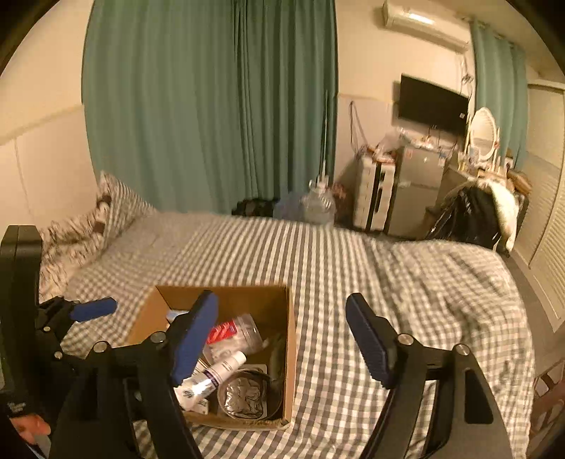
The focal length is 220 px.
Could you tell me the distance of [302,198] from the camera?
5.146 ft

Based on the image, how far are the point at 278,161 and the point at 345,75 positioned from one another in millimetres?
1113

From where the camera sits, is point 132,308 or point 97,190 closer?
point 132,308

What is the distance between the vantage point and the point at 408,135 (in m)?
1.554

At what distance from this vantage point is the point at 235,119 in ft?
6.084

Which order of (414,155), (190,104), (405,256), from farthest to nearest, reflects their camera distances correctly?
(414,155) > (190,104) > (405,256)

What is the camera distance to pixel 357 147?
71.74 inches

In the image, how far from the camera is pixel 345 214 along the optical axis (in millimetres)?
1870

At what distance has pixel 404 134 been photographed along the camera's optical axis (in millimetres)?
1517

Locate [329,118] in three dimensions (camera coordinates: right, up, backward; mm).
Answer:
(445, 1104, -1794)

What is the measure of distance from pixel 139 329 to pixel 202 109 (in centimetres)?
155.4

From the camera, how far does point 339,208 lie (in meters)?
1.824

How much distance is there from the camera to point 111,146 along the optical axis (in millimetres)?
707

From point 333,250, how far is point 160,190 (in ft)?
3.508

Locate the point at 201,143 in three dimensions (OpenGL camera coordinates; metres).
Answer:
(-0.583, 0.673, -1.394)

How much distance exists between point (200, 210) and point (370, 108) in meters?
1.701

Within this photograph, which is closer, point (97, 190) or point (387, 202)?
point (97, 190)

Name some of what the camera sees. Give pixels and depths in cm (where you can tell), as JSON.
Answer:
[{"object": "checked bedspread", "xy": [335, 268], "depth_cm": 46.7}, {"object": "small fridge", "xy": [417, 191], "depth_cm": 149.8}, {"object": "large water bottle", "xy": [318, 205]}]
